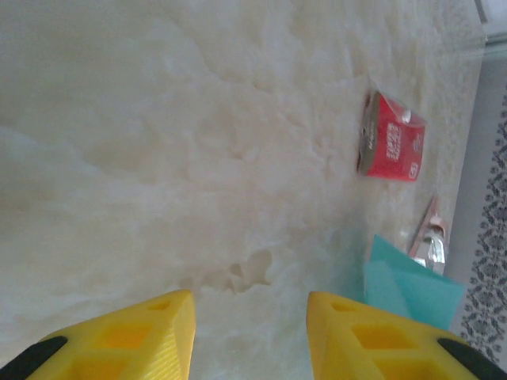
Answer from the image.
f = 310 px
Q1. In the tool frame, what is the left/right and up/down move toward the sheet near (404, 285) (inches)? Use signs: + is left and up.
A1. [-5.0, -4.3]

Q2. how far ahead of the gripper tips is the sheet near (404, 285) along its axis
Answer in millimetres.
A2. 127

